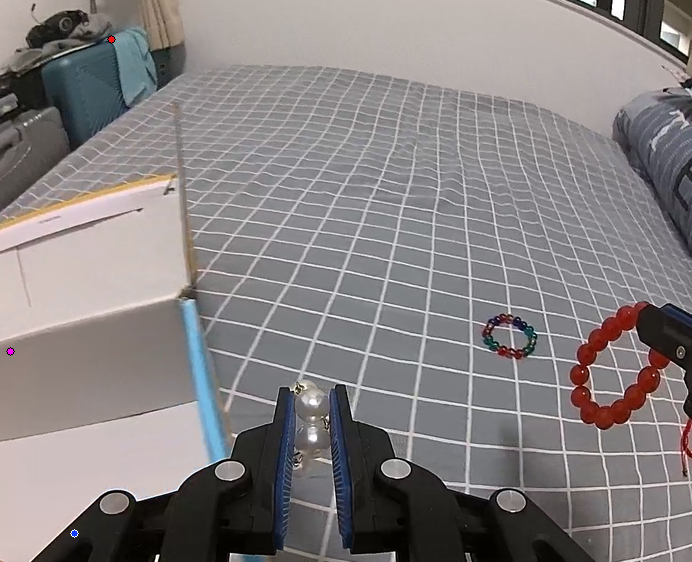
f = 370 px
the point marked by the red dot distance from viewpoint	75 cm
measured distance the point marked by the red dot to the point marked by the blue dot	120 cm
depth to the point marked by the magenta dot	16 cm
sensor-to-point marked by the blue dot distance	4 cm
